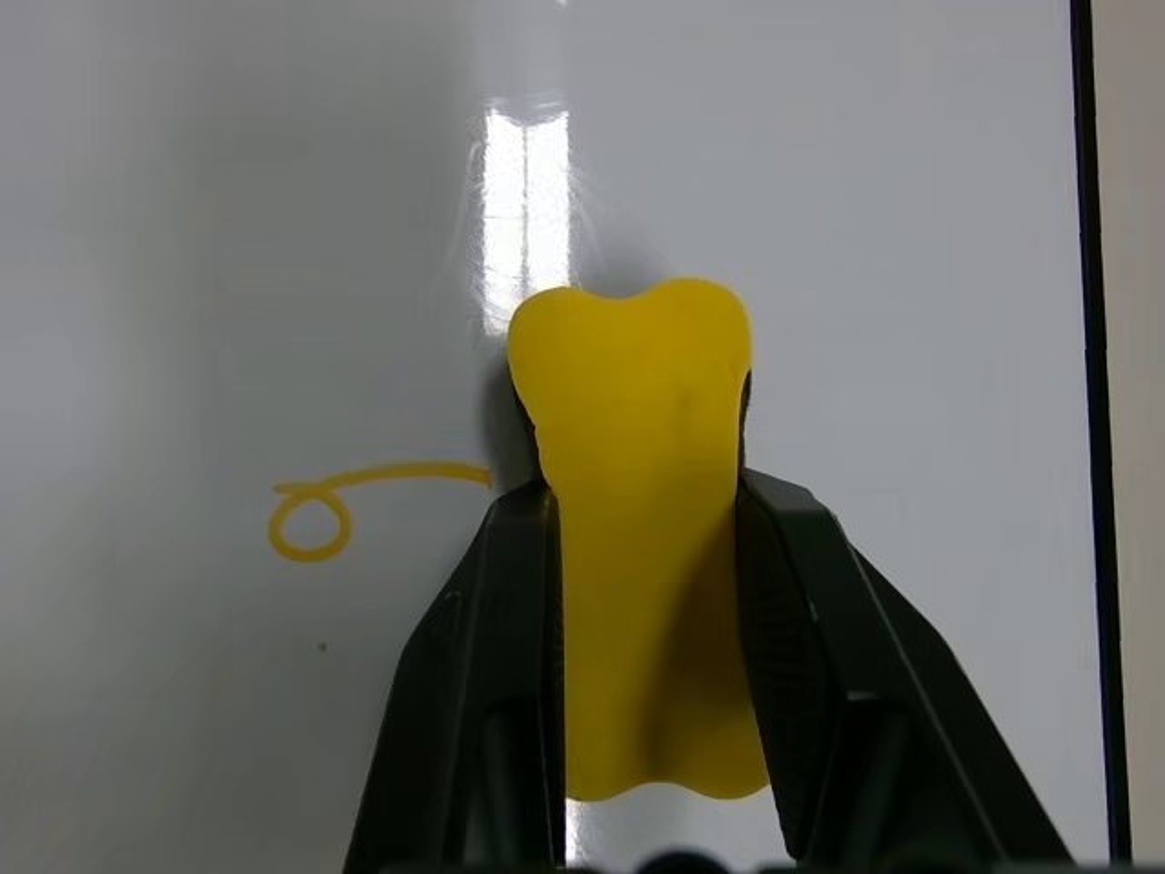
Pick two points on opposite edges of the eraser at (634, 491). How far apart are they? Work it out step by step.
Actual size ~ 6.2 cm
Endpoints: (627, 297), (647, 783)
Size in the image = sqrt((647 - 627)**2 + (783 - 297)**2) = 486 px
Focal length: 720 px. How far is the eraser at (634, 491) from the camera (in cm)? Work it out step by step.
Distance from the camera = focal length * actual size / size in the image = 720 * 6.2 / 486 = 9.2 cm
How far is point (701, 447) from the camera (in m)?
0.09
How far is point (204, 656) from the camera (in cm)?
10.4
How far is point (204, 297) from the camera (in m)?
0.11
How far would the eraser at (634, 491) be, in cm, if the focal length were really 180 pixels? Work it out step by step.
Distance from the camera = focal length * actual size / size in the image = 180 * 6.2 / 486 = 2.3 cm
